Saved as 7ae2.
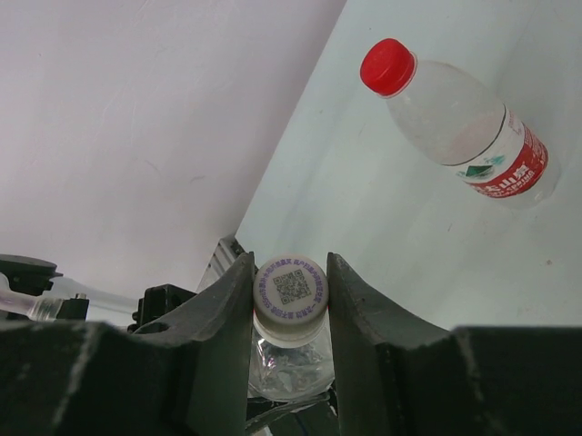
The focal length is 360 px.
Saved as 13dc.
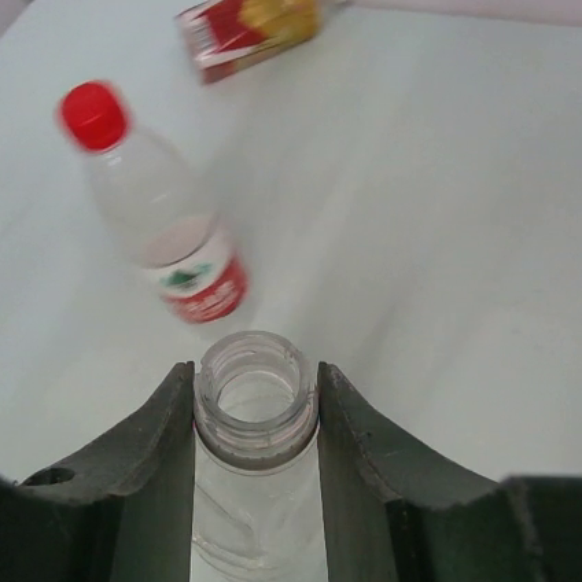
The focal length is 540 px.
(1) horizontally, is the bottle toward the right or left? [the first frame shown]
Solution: Right
